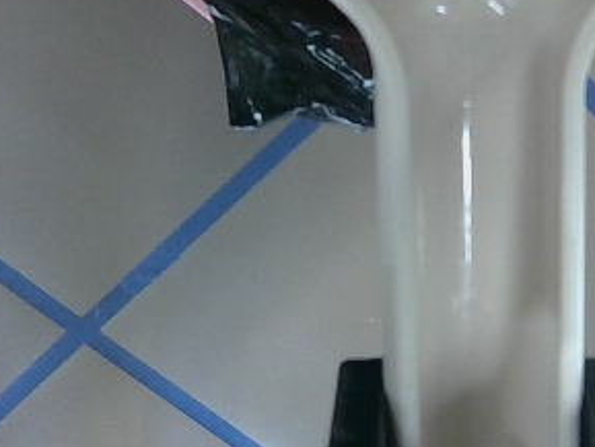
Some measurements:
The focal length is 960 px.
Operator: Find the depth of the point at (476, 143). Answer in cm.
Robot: 14.1 cm
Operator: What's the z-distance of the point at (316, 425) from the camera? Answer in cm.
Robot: 47.4 cm
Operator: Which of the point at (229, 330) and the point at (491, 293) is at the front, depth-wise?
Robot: the point at (491, 293)
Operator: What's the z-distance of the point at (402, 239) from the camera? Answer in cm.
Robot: 14.3 cm
